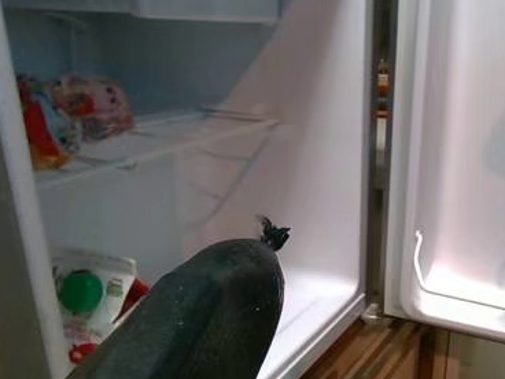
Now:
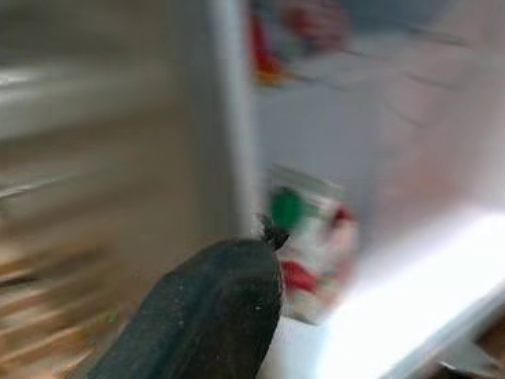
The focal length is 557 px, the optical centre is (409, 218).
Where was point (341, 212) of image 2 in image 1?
[138, 287]
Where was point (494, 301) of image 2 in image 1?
[306, 353]
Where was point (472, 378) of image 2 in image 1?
out of view
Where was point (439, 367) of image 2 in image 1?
out of view
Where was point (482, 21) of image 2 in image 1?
[269, 99]
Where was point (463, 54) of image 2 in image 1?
[254, 129]
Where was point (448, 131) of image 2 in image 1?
[247, 201]
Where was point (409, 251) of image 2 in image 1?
hidden
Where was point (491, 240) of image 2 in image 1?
[299, 298]
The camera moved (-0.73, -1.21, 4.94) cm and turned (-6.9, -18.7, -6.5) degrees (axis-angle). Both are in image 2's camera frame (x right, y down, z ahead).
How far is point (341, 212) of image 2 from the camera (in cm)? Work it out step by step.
Match in image 1: (138, 287)
Lens distortion: small
Corrected for the turn = (138, 287) rotated by (6.9, 18.7, 6.5) degrees = (337, 198)
Parallax in y = 198 - 212 = -14 px
Pixels from centre = 198 - 218 = -20 px
Depth = (focal length · move down - pixels from centre · move ahead) / parallax = (557 · (-1.21) - (-20) · 4.94) / (-14) = (-673.97 - (-98.8)) / (-14) = -575.17 / (-14) = 41.1 cm
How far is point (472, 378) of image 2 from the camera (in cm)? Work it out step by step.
Match in image 1: out of view, so can't triangulate
Estimated depth ≈ 44.4 cm
